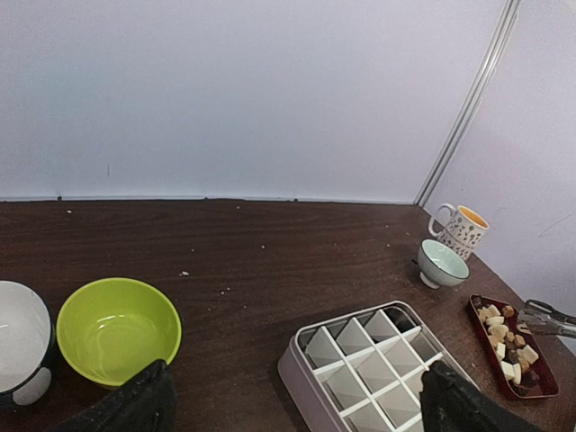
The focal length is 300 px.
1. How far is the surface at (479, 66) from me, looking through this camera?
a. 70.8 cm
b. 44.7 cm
a
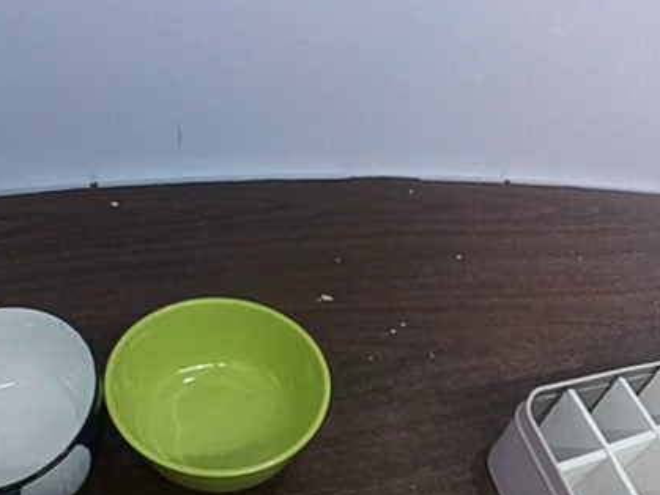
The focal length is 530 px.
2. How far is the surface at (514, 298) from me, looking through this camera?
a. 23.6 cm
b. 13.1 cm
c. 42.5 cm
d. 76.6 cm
c
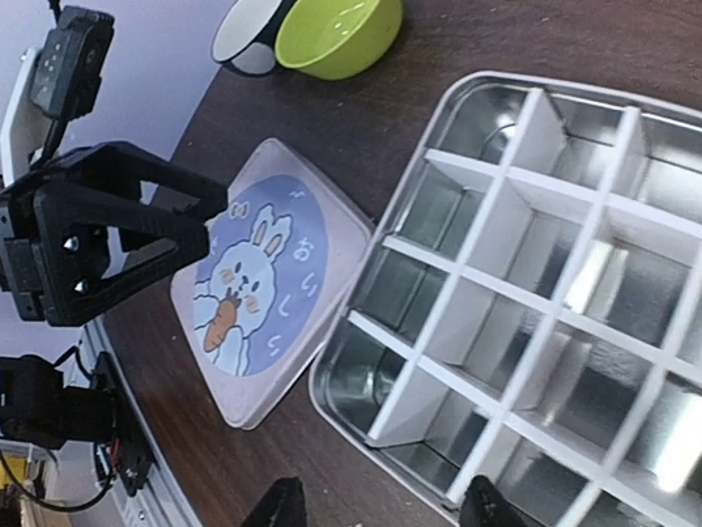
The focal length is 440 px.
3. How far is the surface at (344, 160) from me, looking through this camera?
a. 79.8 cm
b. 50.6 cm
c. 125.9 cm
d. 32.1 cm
d
